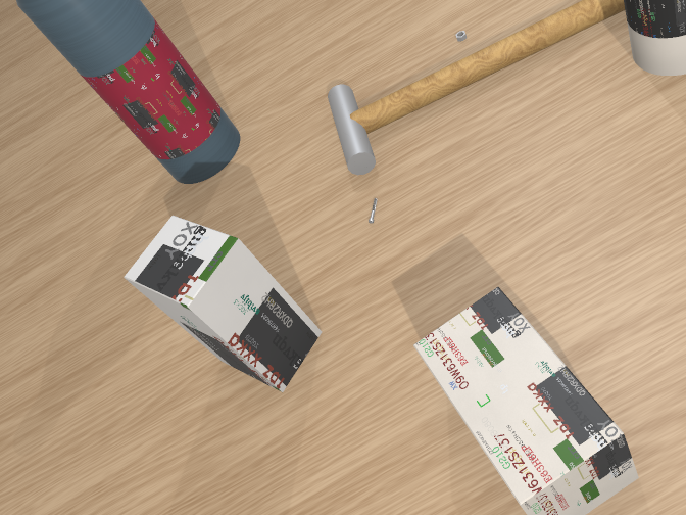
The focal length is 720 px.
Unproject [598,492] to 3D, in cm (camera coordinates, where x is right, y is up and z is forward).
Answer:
(14.7, -13.5, 41.2)

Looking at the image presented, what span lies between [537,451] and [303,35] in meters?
0.620

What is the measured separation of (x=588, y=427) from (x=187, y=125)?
0.501 meters

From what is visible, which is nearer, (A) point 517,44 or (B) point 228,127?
(A) point 517,44

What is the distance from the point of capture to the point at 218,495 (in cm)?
54.4

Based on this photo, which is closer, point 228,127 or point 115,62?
point 115,62

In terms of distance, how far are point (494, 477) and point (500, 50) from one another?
391 millimetres

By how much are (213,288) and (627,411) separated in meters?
0.280

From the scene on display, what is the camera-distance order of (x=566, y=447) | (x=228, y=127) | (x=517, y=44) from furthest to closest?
(x=228, y=127) > (x=517, y=44) > (x=566, y=447)

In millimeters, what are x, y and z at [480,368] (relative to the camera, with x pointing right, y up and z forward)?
(82, -66, 432)

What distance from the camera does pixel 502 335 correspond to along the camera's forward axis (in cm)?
43.9

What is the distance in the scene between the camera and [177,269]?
0.504 metres

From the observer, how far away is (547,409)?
40.0 centimetres

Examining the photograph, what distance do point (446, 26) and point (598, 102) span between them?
0.216 meters

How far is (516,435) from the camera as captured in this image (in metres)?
0.399

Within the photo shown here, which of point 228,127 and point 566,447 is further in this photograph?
point 228,127

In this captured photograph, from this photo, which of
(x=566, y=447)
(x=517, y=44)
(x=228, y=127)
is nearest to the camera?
(x=566, y=447)

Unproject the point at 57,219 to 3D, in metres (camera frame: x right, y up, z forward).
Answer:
(-0.332, 0.045, 0.856)

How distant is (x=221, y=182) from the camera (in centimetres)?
76.5

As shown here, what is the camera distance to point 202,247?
506 mm

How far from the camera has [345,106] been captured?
2.321 ft

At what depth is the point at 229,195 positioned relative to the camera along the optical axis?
2.449 ft

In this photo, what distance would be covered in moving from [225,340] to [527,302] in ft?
0.720
